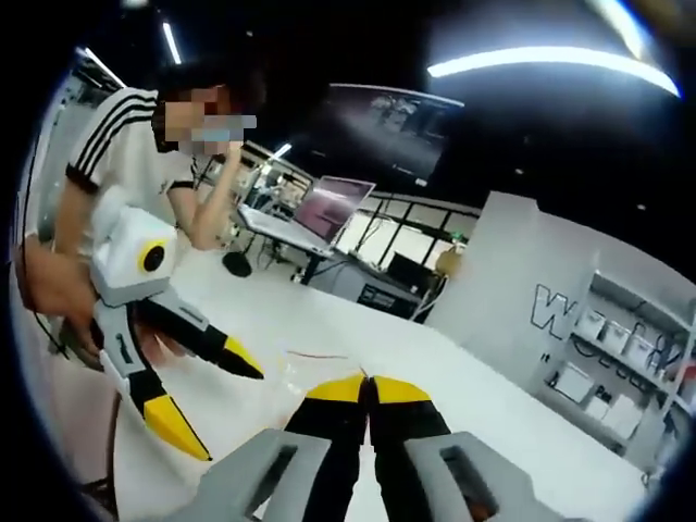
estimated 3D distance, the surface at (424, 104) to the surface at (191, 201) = 0.75 meters
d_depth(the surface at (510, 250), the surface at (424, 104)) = 1.83 meters
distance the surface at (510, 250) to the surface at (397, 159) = 2.52 meters
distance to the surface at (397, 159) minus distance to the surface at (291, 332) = 0.23 meters
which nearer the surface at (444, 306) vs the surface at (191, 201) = The surface at (191, 201)
